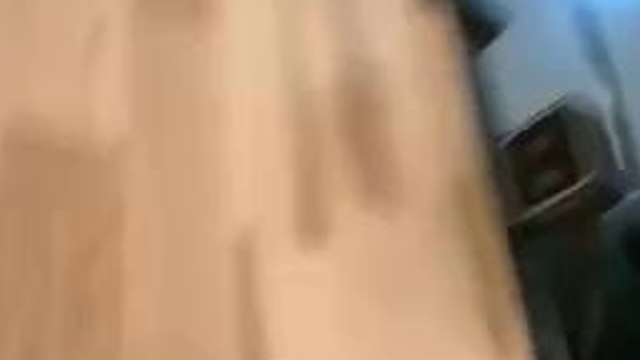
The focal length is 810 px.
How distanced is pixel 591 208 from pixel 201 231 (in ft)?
0.572

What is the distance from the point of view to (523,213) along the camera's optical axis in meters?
0.388

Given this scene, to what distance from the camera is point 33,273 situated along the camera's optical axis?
262mm

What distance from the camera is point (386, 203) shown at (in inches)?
14.93

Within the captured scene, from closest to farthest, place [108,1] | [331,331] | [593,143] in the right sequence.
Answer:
[331,331], [108,1], [593,143]

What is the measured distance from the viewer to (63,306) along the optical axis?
0.856ft

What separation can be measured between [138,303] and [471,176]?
20.6cm

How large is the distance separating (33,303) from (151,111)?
10.6 centimetres

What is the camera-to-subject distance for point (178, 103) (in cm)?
34.3

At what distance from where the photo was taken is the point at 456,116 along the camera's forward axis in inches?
17.60

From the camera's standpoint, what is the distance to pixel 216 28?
0.383 metres

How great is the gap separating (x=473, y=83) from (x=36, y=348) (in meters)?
0.303

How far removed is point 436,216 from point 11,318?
211 mm

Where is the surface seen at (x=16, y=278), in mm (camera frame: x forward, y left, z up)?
(257, 101, -33)

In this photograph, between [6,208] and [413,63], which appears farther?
[413,63]

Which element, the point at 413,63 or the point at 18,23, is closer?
the point at 18,23

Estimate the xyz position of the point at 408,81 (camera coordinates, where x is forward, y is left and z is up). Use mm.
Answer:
(442, -44, 50)

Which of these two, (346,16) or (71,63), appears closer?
(71,63)

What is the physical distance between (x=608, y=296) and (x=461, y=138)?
109 millimetres

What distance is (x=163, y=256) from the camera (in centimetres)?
29.6

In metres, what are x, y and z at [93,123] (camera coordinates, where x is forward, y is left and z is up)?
(0.312, 0.089, 0.022)

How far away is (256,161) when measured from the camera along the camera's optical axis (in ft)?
1.144

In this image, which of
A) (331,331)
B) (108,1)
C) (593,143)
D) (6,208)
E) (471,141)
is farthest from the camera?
(471,141)
